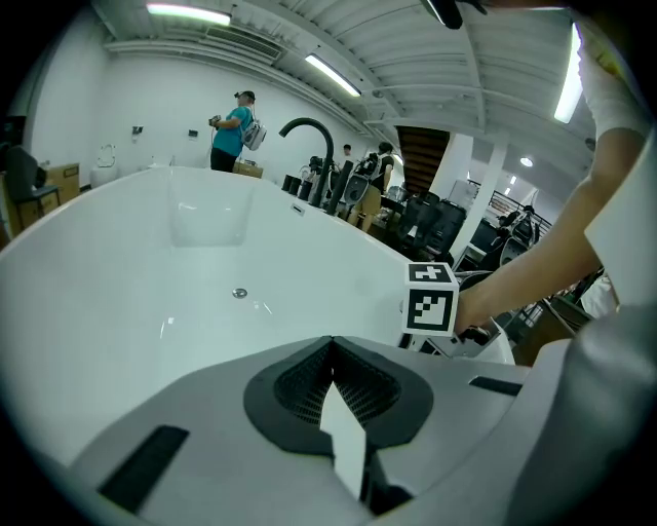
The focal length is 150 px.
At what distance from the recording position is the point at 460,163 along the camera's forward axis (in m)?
2.726

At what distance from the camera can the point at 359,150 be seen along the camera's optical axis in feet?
13.301

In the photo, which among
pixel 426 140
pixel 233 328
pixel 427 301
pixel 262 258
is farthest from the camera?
pixel 426 140

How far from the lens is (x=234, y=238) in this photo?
95.6 centimetres

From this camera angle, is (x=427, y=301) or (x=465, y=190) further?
(x=465, y=190)

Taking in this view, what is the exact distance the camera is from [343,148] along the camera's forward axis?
3.703 m

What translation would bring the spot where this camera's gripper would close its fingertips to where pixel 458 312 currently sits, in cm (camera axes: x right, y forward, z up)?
(17.0, 6.5, -1.5)

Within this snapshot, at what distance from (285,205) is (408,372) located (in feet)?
2.305

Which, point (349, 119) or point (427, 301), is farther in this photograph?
point (349, 119)

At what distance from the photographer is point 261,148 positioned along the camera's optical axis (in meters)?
2.608

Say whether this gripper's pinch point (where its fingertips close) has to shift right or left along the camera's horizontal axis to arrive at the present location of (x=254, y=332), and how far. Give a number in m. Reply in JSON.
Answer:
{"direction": "left", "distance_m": 0.290}

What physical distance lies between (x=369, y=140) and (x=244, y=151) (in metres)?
3.653

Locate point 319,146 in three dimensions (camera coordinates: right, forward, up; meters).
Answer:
(-0.245, 3.308, 2.896)

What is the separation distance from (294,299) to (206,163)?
10.153ft

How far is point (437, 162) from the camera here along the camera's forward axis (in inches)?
116.60

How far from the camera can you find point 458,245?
207.7cm

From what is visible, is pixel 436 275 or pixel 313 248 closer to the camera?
pixel 436 275

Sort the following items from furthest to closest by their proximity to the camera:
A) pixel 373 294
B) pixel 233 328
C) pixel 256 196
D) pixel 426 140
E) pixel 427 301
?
1. pixel 426 140
2. pixel 256 196
3. pixel 233 328
4. pixel 373 294
5. pixel 427 301

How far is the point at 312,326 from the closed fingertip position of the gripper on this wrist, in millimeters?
436

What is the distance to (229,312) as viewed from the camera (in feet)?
1.791

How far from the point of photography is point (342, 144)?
142.65 inches

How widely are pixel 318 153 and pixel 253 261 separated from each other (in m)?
3.731

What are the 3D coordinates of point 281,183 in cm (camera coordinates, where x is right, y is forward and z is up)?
(-110.8, 328.6, 185.8)

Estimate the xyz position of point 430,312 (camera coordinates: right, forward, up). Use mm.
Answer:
(122, 164, -59)

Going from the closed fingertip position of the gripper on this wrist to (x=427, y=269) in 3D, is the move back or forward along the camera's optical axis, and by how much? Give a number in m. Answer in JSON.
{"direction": "forward", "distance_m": 0.085}

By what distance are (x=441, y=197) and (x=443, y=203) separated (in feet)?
2.298

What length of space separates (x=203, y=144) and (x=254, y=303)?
3310mm
